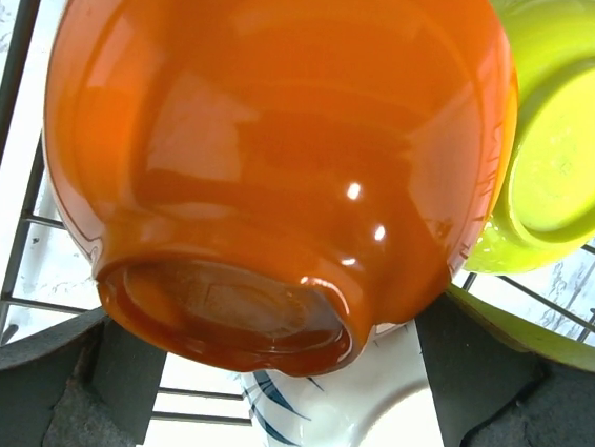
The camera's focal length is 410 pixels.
For this image, determine the depth of the point at x=106, y=135. Roughly is fine. 8 cm.
Is it the point at x=38, y=219 or the point at x=411, y=263 that's farther from the camera? The point at x=38, y=219.
the point at x=37, y=15 or the point at x=499, y=445 nearer to camera The point at x=499, y=445.
